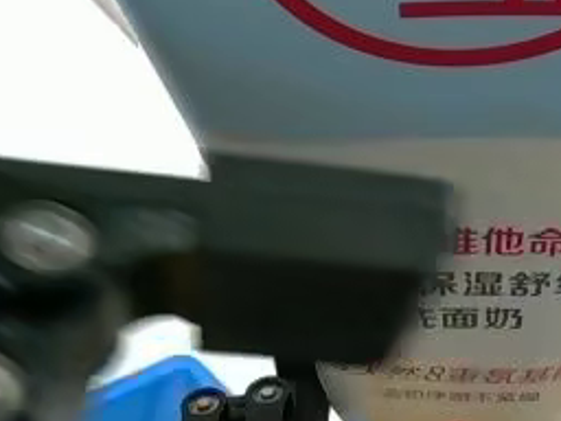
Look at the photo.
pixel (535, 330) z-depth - 12 cm
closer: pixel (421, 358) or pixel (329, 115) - pixel (329, 115)
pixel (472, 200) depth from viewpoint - 10 cm
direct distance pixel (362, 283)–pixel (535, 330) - 4 cm
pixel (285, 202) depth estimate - 10 cm
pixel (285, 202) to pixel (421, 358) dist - 5 cm
